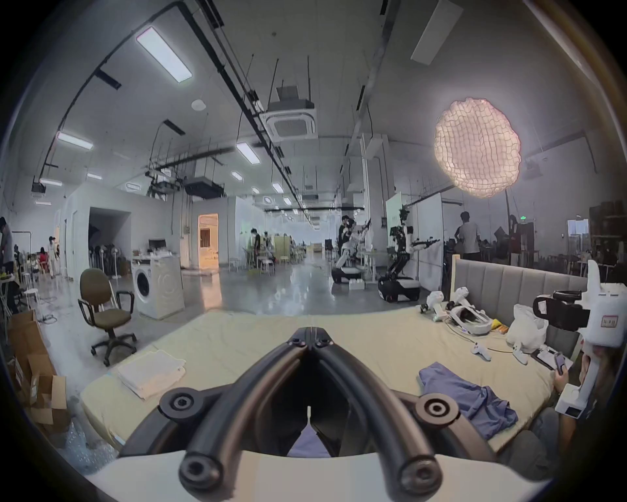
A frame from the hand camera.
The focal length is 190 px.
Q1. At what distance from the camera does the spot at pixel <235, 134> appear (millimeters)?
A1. 5336

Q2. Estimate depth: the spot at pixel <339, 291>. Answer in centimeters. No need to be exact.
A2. 366

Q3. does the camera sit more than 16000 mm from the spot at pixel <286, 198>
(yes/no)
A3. no

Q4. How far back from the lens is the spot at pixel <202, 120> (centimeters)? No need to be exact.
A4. 427

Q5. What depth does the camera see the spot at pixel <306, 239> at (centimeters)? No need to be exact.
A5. 789

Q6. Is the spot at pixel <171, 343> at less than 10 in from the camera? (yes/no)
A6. no

